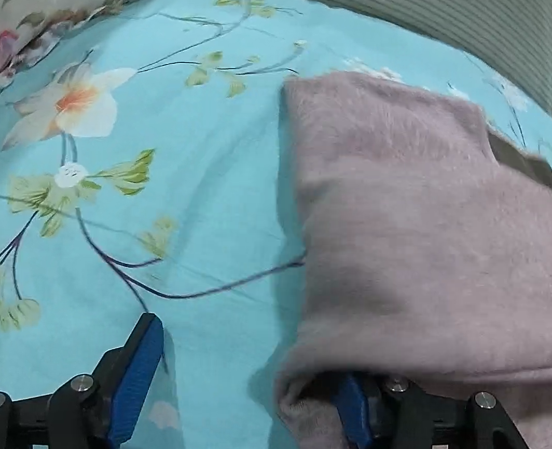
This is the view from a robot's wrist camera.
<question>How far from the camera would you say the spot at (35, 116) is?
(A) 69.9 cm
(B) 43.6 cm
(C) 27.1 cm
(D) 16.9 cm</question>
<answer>D</answer>
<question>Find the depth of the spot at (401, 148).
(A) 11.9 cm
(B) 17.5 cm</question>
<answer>B</answer>
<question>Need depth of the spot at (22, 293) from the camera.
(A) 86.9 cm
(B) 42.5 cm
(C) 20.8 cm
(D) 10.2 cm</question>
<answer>D</answer>
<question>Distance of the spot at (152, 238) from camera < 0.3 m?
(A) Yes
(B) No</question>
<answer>A</answer>
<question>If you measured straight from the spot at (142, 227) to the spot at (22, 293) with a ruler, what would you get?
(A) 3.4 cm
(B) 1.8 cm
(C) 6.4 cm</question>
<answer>C</answer>
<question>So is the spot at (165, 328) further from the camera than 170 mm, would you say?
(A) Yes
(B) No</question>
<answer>B</answer>
